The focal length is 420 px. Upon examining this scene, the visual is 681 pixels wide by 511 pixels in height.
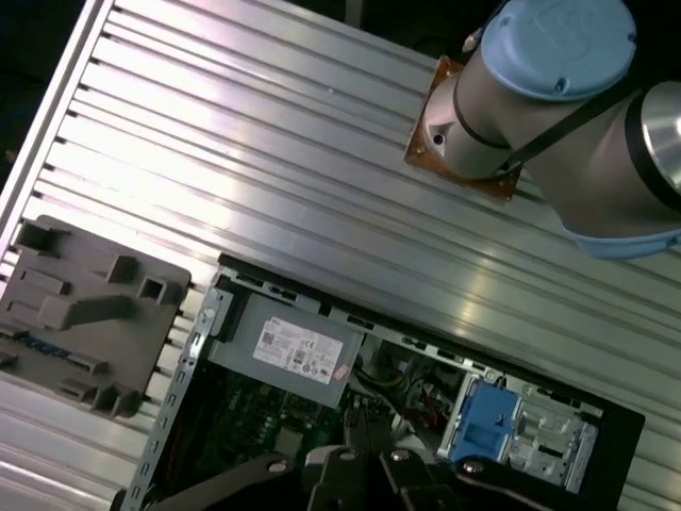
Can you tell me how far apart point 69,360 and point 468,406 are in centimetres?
48.4

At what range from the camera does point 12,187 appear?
56.5cm

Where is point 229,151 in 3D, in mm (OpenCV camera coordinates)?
(-154, -151, 580)

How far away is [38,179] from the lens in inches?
22.43

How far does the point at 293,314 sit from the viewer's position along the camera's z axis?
41.0cm

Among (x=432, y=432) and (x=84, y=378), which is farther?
(x=84, y=378)

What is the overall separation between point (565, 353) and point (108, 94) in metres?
0.731

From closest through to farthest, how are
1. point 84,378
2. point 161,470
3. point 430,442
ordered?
point 161,470 < point 430,442 < point 84,378

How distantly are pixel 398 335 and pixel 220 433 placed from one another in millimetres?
292

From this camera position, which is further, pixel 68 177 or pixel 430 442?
pixel 68 177

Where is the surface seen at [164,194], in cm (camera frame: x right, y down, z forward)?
(-24.2, -9.1, 57.4)

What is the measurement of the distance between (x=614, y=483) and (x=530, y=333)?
0.212m

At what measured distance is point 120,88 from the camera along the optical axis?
0.581m

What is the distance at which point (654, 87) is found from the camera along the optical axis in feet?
1.130

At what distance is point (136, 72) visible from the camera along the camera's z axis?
0.583 meters

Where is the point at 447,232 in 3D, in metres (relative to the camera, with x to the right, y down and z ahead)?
(0.148, -0.039, 0.584)

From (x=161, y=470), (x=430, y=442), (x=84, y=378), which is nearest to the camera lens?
(x=161, y=470)

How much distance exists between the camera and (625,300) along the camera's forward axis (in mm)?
584

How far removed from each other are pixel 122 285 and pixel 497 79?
0.506 meters

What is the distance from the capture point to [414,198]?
585mm

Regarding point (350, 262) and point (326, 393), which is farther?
point (350, 262)

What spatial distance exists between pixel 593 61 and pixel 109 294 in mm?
595

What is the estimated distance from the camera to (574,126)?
36.7 cm
